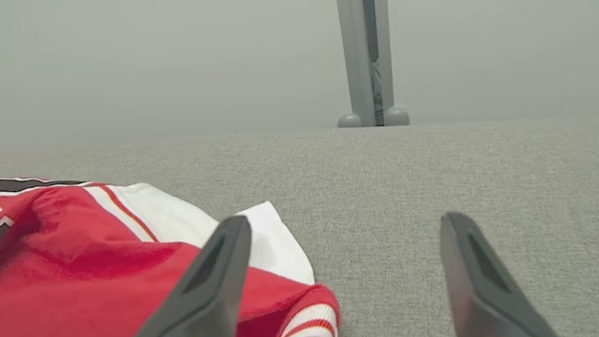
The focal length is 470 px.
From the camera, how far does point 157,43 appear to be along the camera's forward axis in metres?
0.743

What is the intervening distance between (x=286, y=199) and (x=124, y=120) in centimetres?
57.7

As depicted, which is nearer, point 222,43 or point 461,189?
point 461,189

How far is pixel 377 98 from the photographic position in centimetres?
73.6

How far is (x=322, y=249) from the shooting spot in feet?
0.950

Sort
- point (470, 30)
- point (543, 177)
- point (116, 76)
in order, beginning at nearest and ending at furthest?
point (543, 177) < point (470, 30) < point (116, 76)

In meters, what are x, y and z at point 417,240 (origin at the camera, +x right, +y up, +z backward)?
(0.072, -0.043, -0.280)

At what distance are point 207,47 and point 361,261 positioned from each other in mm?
542

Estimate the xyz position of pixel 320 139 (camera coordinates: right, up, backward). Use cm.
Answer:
(2.0, 2.7, -43.6)

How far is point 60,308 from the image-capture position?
0.665 feet

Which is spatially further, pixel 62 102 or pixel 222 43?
pixel 62 102

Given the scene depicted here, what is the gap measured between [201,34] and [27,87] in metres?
0.339

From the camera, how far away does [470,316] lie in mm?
80

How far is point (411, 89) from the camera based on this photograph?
0.709 meters

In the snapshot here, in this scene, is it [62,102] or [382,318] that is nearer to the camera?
[382,318]

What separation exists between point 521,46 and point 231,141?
43.4 centimetres

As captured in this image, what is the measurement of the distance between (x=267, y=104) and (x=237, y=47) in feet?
0.325

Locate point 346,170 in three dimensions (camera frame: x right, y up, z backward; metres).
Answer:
(0.037, -0.001, -0.368)

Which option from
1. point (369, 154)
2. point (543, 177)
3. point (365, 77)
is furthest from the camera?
point (365, 77)

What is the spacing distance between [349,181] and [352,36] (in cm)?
38.6

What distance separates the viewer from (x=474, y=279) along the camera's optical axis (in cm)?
8.2

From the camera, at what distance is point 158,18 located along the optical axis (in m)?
0.722

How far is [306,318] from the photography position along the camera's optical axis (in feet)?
0.515
